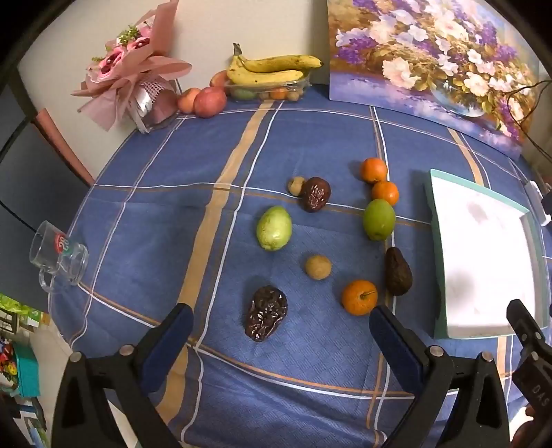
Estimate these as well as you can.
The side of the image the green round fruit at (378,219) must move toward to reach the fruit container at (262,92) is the left.
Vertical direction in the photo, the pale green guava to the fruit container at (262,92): up.
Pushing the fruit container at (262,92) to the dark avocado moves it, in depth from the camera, closer
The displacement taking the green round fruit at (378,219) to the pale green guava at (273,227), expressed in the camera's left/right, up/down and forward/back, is 0.114 metres to the left, 0.010 metres down and 0.009 metres forward.
